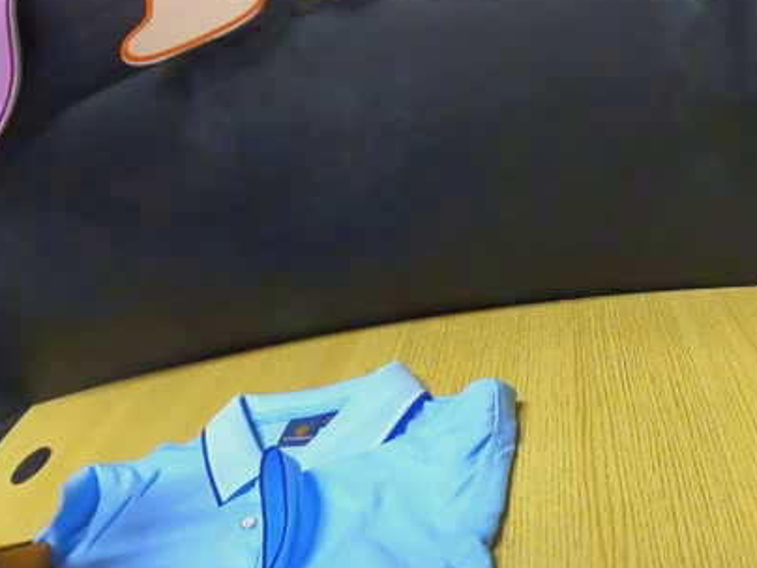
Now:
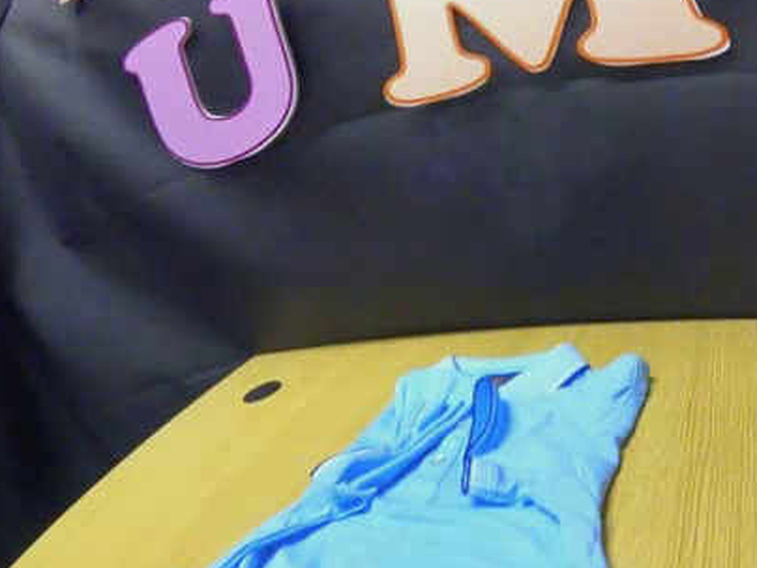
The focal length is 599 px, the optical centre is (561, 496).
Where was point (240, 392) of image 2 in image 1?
[8, 469]
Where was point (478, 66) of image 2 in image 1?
out of view
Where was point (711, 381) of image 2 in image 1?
[609, 404]
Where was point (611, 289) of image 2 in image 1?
[449, 271]
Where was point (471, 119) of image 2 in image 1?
[239, 66]
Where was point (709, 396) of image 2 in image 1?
[613, 433]
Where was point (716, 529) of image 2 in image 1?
out of view
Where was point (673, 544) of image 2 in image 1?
out of view
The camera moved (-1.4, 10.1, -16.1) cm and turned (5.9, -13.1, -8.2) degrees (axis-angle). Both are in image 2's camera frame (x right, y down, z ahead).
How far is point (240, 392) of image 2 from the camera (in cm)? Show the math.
Same point in image 1: (8, 469)
Lens distortion: too large to triangulate
Estimated depth ≈ 71.9 cm
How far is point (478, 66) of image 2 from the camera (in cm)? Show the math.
Same point in image 1: out of view, so can't triangulate
Estimated depth ≈ 46.3 cm
